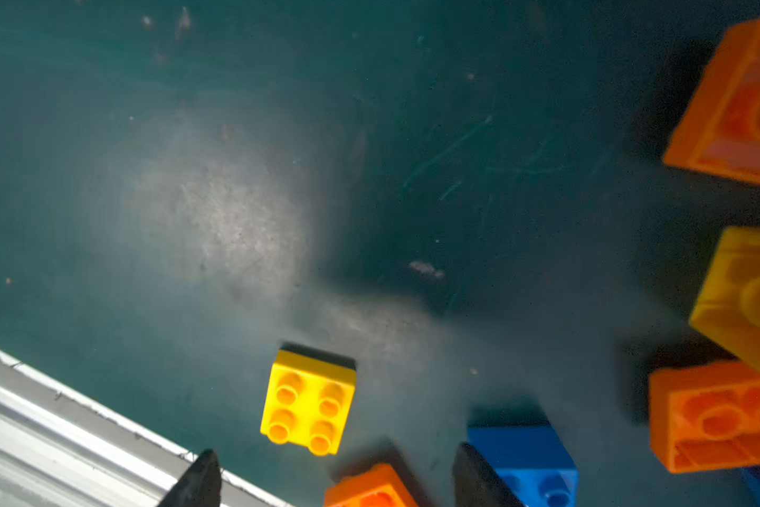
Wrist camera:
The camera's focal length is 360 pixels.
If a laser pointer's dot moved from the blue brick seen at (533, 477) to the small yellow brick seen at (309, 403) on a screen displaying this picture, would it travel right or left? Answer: left
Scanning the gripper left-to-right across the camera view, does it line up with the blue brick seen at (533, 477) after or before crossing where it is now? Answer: after
